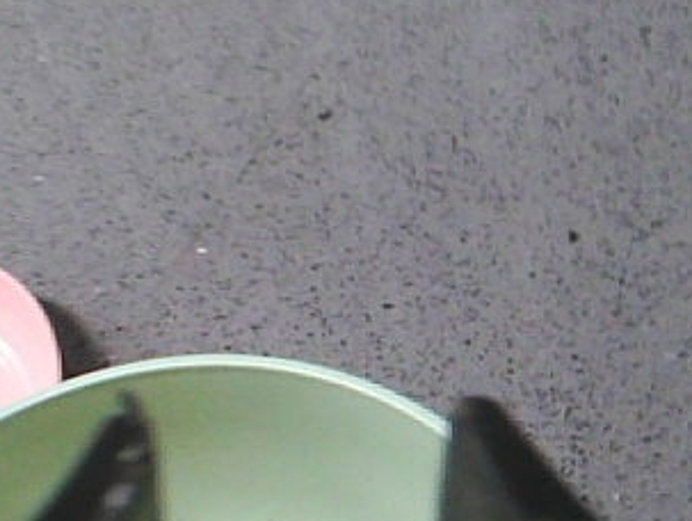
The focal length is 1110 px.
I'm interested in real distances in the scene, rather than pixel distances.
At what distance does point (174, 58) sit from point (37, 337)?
0.660ft

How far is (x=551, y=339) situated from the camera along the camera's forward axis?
0.382 meters

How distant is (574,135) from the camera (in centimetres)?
44.8

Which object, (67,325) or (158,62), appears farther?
(158,62)

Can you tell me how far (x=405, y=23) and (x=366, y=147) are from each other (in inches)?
3.42

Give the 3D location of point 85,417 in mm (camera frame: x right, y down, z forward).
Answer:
(-64, 39, 277)

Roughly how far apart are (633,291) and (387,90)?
0.156 meters

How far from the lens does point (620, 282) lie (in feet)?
1.287

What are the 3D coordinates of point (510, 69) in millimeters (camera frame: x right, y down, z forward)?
(71, -83, 484)

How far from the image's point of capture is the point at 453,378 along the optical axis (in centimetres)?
37.9

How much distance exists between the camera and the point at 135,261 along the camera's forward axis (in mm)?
451

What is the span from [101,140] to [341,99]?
0.115 m

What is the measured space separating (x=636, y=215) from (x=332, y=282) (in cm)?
11.2

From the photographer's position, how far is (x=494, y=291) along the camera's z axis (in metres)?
0.402

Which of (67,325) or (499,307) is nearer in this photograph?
(499,307)

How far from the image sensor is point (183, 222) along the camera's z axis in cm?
46.1

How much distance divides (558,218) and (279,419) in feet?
0.613

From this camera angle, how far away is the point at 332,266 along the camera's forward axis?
1.397 feet

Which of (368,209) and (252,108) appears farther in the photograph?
(252,108)

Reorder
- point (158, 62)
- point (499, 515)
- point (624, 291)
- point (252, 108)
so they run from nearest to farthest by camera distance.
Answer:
1. point (499, 515)
2. point (624, 291)
3. point (252, 108)
4. point (158, 62)

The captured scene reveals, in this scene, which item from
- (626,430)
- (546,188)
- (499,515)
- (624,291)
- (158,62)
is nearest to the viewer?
(499,515)

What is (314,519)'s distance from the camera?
273 mm

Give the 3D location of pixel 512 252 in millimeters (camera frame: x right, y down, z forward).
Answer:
(60, -3, 412)
